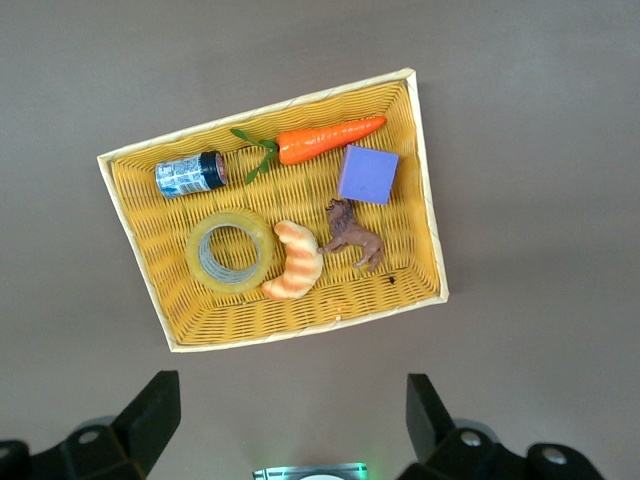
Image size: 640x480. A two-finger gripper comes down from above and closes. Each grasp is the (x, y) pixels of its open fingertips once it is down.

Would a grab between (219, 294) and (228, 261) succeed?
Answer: Yes

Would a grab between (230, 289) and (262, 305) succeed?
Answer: No

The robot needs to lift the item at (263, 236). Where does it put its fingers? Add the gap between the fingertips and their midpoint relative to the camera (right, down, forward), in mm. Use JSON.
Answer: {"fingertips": [[196, 215], [220, 237]], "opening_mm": 43, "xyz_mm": [-155, -20, 526]}

